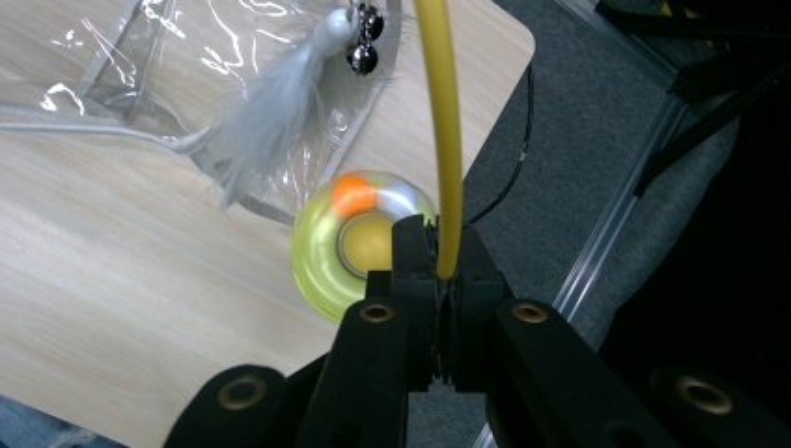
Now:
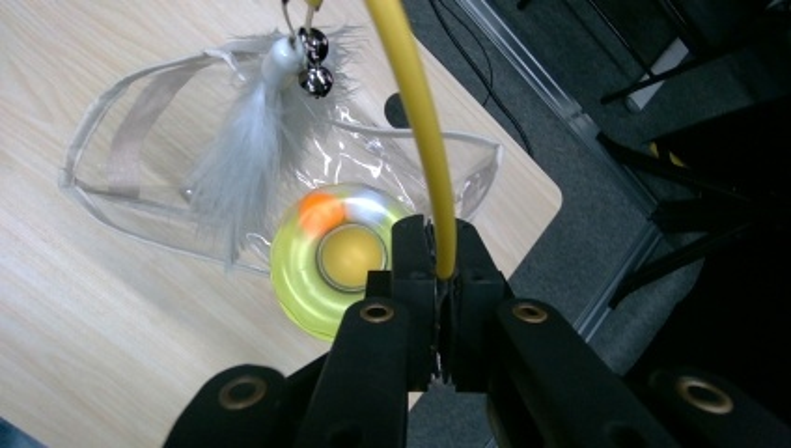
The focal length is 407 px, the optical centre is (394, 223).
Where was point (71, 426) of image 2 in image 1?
[20, 372]
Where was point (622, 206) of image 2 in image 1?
[636, 83]
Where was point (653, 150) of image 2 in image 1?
[665, 10]
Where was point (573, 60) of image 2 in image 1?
out of view
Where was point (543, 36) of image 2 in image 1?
out of view
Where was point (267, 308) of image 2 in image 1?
[204, 219]
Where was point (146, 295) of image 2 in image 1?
[64, 225]
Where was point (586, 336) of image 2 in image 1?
[614, 231]
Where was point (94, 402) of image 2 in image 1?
[37, 344]
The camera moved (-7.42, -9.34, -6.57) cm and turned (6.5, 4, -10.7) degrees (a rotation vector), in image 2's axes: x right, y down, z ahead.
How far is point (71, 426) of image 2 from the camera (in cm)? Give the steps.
Same point in image 1: (20, 372)
Lens distortion: small
Corrected for the turn = (20, 372) rotated by (-6.5, -4, 10.7) degrees = (-83, 355)
Shift in x = -83 − 71 = -154 px
Pixels from centre = -83 − 394 = -477 px
Depth = (focal length × move right − pixels from centre × move ahead) / shift = (407 × (-7.42) − (-477) × (-6.57)) / (-154) = (-3019.94 − 3133.89) / (-154) = -6153.83 / (-154) = 40.0 cm
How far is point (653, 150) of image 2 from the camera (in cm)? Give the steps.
Same point in image 1: (665, 10)
Lens distortion: small
Corrected for the turn = (665, 10) rotated by (-6.5, -4, 10.7) degrees = (643, 119)
Shift in y = 119 − 150 = -31 px
Pixels from centre = 119 − 223 = -104 px
Depth = (focal length × move down − pixels from centre × move ahead) / shift = (407 × (-9.34) − (-104) × (-6.57)) / (-31) = (-3801.38 − 683.28) / (-31) = -4484.66 / (-31) = 144.7 cm
